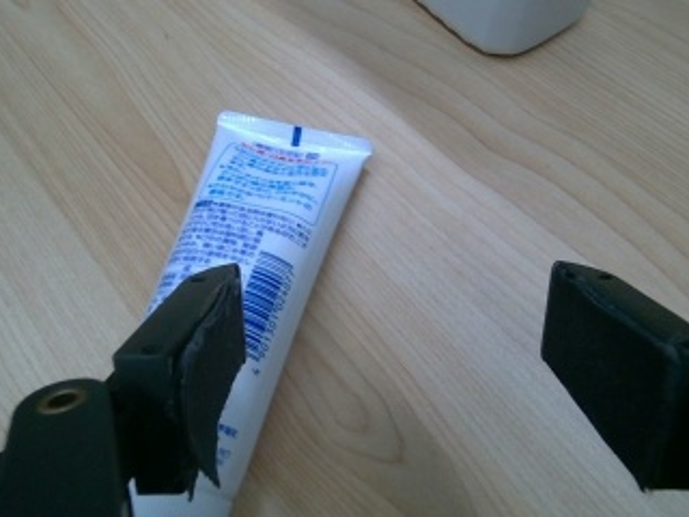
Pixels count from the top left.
distance from the tube @ column 255, row 248 to the spot at pixel column 201, row 388? Roughly is fine. Say it as you would aloud.
Seven centimetres.
does the tube @ column 255, row 248 sit closer to the lens than the spot at pixel column 201, row 388 does
Answer yes or no.
No.
How far would I have to move to get from the spot at pixel column 470, row 253 to the spot at pixel column 61, row 268 in a straight line? Roughly is fine. Say it as you would aloud.
Fifteen centimetres.
Which is at less depth: the spot at pixel column 427, row 70 or the spot at pixel column 61, row 268?
The spot at pixel column 61, row 268.
Report the depth value at the spot at pixel column 425, row 130. Roughly is fine. Say it as you would aloud.
Nineteen centimetres.
